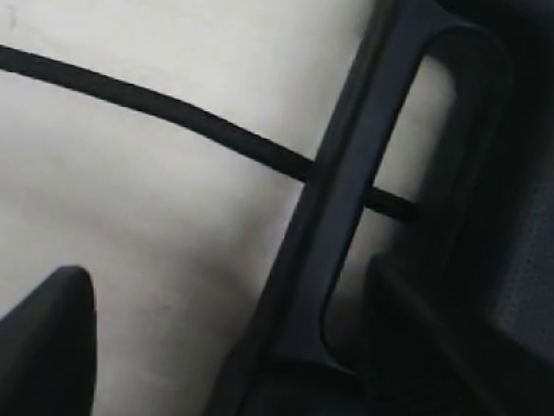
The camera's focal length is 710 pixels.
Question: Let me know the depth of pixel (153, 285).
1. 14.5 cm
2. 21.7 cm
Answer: 2

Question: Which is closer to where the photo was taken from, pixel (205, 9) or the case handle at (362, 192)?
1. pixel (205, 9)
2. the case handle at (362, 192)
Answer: 2

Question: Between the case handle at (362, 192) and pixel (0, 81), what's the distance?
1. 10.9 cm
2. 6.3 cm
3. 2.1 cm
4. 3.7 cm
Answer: 1

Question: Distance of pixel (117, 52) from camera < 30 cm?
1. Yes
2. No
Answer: 1

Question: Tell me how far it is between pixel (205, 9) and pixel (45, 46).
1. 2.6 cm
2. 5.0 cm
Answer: 2

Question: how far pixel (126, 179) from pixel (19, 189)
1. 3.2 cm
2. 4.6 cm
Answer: 1

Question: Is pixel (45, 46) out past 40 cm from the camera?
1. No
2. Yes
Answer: 1

